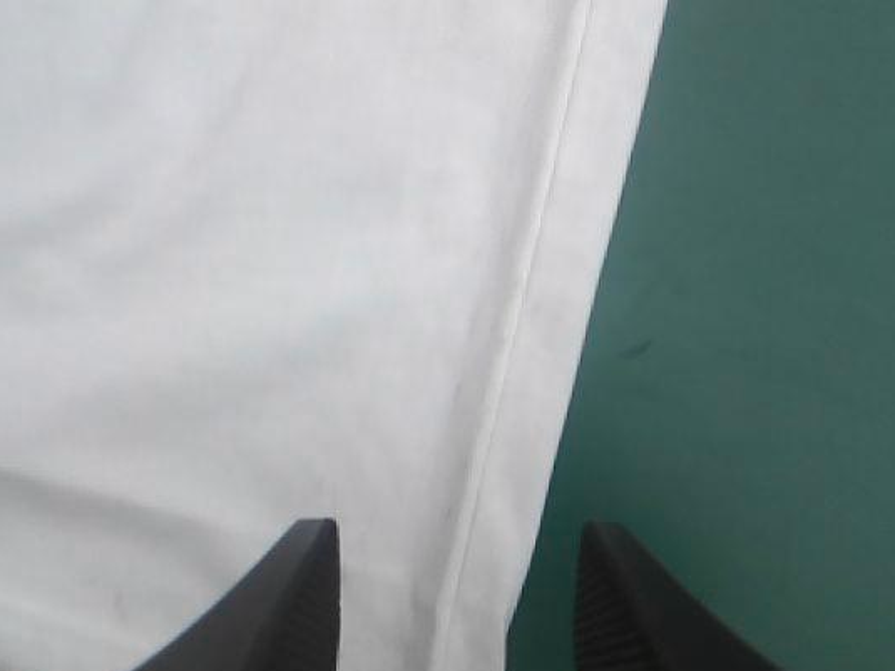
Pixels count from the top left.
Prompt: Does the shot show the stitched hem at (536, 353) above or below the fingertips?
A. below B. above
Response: B

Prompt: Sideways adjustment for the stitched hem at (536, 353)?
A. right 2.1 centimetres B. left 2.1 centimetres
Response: A

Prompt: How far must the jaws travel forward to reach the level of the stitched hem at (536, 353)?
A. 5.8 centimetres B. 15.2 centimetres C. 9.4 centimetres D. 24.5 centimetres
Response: C

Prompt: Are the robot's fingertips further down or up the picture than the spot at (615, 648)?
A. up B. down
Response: A

